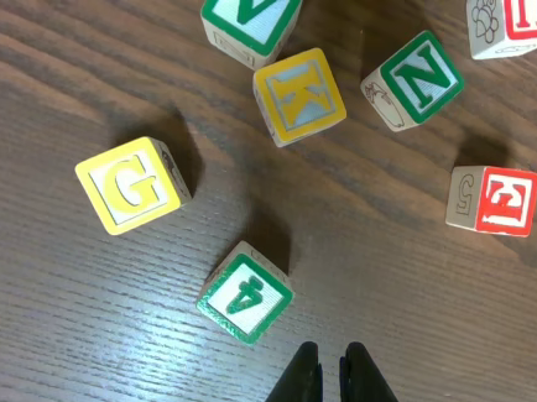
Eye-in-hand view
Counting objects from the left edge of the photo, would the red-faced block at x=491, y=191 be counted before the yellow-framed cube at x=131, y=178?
no
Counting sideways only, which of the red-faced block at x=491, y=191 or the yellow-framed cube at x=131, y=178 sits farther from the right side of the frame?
the yellow-framed cube
